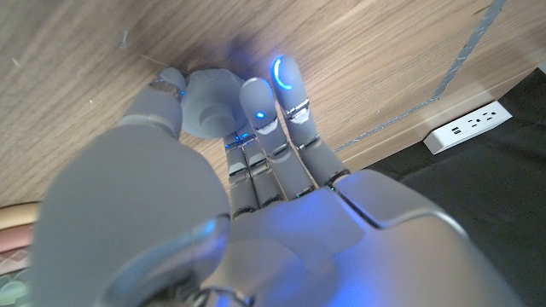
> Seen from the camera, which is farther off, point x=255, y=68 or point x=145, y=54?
point x=255, y=68
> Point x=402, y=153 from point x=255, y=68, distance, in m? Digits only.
0.553
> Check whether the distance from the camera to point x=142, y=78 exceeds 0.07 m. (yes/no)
yes
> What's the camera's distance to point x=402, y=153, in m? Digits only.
0.536
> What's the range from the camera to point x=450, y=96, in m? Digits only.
0.325
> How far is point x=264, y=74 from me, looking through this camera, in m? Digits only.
0.149
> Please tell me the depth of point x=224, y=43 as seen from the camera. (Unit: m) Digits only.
0.119
